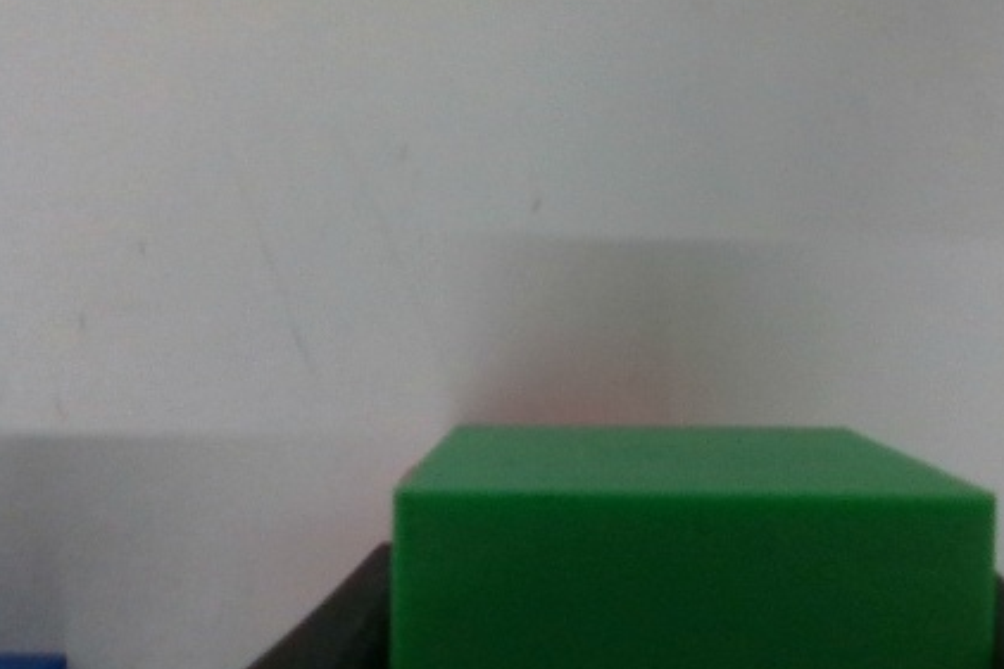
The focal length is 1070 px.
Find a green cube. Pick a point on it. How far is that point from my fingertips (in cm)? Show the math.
Where the fingertips would meet: pixel (662, 636), depth ≈ 11.9 cm
Green cube: pixel (693, 594), depth ≈ 10.0 cm
Ahead = object depth - fingertip depth = 10.0 - 11.9 = -1.9 cm
Right of the fingertips ≈ 0.2 cm
Down from the fingertips ≈ -0.9 cm
Straight-line distance = sqrt(ahead^2 + right^2 + down^2) = sqrt((-1.9)^2 + 0.2^2 + (-0.9)^2) = 2.1 cm
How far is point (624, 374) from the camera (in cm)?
22.4
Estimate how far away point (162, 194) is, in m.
0.218
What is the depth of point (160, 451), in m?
0.220
